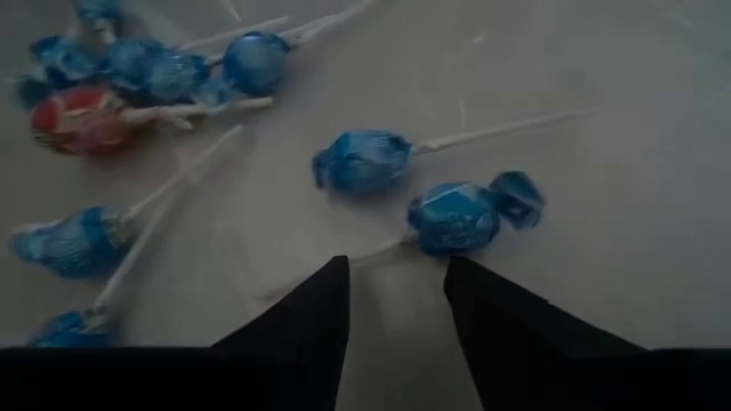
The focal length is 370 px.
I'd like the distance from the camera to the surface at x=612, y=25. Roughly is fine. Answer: Estimated at 13 centimeters.
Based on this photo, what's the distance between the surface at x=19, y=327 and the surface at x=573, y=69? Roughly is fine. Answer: I get 21 centimeters.
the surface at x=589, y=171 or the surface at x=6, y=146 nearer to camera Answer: The surface at x=589, y=171, by the look of it.
